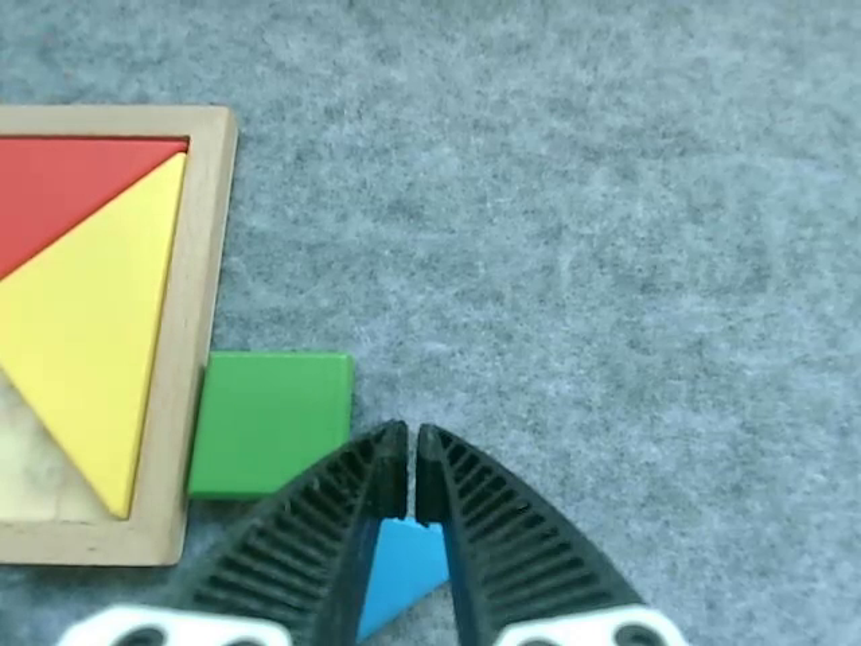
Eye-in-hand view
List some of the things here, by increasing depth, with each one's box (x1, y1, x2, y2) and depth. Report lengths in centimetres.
- blue triangle block: [358, 519, 448, 641], 13.6 cm
- green square block: [188, 351, 354, 498], 14.5 cm
- yellow triangle block: [0, 153, 186, 518], 15.1 cm
- wooden puzzle tray: [0, 106, 237, 565], 15.9 cm
- red triangle block: [0, 137, 187, 280], 16.2 cm

